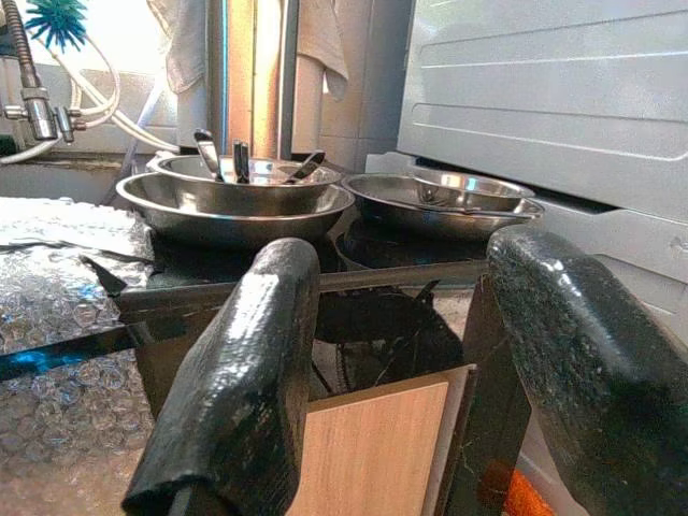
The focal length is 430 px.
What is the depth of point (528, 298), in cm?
7.8
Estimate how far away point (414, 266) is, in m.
0.318
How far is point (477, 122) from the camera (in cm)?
54.7
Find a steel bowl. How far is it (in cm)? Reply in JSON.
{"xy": [234, 223], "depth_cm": 27.9}
